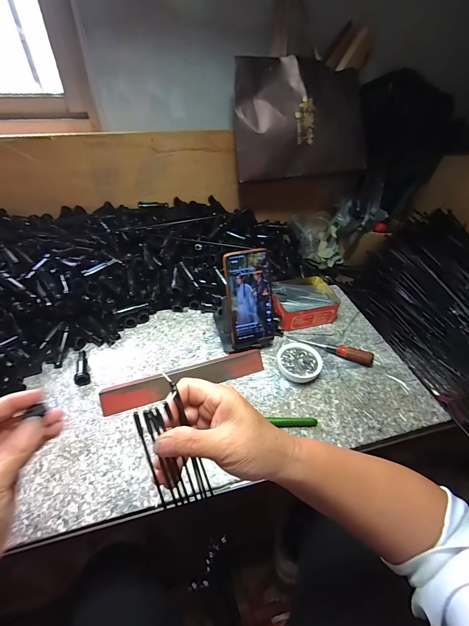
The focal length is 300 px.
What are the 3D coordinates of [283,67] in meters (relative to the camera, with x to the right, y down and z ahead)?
(0.095, -0.481, 0.581)

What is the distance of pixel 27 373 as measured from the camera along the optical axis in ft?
1.596

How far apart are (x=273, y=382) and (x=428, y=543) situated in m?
0.270

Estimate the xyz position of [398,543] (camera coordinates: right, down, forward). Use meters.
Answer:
(0.155, 0.218, 0.280)

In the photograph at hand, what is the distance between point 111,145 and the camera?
62.3cm

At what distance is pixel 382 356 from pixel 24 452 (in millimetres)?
547

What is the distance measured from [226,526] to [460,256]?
94.0 centimetres

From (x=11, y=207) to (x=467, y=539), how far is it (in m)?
0.945

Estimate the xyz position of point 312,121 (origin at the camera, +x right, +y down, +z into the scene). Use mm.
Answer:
(162, -399, 615)

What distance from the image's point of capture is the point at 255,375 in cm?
50.8

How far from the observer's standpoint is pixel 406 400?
0.483 meters

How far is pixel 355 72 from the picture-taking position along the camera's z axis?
668 mm

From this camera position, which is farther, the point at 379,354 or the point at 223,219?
the point at 223,219

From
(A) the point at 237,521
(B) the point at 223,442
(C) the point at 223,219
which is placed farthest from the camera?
(A) the point at 237,521

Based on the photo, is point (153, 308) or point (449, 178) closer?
point (153, 308)

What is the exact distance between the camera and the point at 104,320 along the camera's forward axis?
0.554 meters

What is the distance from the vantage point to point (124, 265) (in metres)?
0.590

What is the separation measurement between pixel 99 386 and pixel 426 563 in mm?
461

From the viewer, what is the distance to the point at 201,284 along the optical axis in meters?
0.615

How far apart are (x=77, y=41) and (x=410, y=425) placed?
92.3cm

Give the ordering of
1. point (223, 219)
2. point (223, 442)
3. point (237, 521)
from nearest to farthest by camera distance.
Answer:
point (223, 442)
point (223, 219)
point (237, 521)

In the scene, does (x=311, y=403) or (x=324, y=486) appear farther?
(x=311, y=403)

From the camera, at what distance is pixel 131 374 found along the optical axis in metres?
0.500
